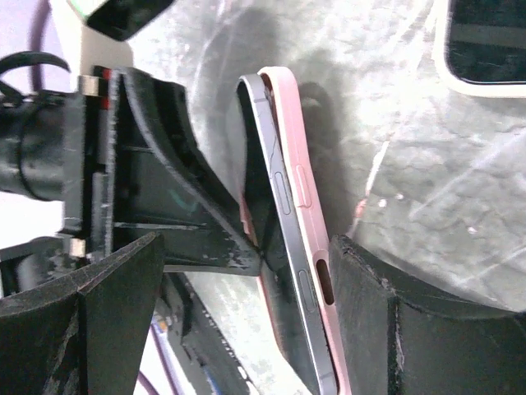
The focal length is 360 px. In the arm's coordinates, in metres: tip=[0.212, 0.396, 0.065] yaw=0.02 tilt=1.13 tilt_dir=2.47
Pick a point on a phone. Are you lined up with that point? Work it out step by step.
Phone: pixel (519, 48)
Spot straight below the gripper: (287, 231)
Gap right in the picture ~ 0.073 m
Gap up in the picture ~ 0.070 m
Picture right, in the arm's axes = (cos(yaw), sin(yaw)) = (cos(0.02), sin(0.02)) = (1.000, 0.020)
Picture up, in the arm's axes = (-sin(yaw), cos(yaw)) = (-0.020, 1.000)
Move = gap right * picture right + gap up * picture up = 0.073 * (1.000, 0.020) + 0.070 * (-0.020, 1.000) = (0.072, 0.071) m
Goal = tip + move = (0.212, 0.396) + (0.072, 0.071) = (0.284, 0.467) m
Length of the move = sqrt(0.072**2 + 0.071**2) = 0.101 m
Lined up (within 0.02 m)? 0.101 >= 0.02, so no
